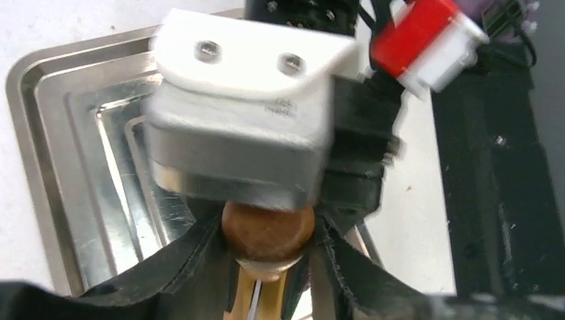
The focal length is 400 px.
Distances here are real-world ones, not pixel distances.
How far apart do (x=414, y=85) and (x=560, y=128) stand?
46.8 centimetres

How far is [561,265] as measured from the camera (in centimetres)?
39.8

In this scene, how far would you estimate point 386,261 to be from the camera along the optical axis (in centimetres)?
37.0

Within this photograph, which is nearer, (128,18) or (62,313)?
(62,313)

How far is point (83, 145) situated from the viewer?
35.4cm

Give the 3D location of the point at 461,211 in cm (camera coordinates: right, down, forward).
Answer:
(18.2, 5.3, 40.0)

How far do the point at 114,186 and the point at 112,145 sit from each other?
0.038 metres

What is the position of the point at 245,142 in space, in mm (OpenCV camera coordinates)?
(-8, -4, 87)

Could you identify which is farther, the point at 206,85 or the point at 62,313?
the point at 206,85

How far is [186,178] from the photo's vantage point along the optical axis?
3.82 inches

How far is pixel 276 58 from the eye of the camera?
97 mm

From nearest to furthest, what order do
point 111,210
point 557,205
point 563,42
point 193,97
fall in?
point 193,97, point 111,210, point 557,205, point 563,42

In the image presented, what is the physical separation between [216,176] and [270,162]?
1.4cm

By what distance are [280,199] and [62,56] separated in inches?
14.33

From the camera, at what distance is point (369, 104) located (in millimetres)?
98

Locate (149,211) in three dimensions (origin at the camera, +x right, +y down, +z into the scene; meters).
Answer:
(-0.116, 0.045, 0.346)

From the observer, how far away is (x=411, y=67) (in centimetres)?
9.0

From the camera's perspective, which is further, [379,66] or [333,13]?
[333,13]

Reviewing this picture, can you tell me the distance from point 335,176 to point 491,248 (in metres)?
0.324

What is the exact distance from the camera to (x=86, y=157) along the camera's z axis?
0.351 metres

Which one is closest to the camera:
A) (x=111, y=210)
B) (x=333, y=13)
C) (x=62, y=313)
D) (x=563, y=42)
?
(x=62, y=313)

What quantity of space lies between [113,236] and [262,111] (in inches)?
11.45

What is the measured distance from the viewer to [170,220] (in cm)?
34.6
